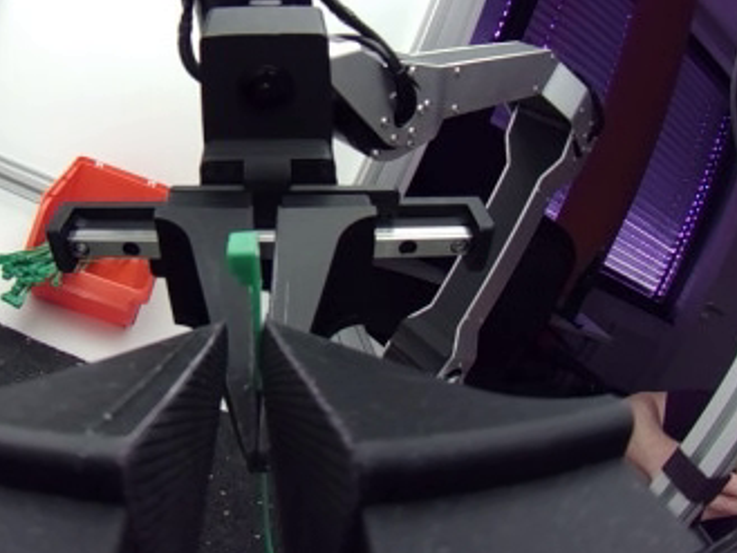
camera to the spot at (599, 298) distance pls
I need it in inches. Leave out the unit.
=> 122.7
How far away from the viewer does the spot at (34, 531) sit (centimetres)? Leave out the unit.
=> 3.1
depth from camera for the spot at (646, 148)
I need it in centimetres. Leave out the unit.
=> 211.9
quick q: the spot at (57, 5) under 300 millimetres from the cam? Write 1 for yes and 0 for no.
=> 0
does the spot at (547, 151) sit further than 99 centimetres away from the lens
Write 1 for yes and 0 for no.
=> 0
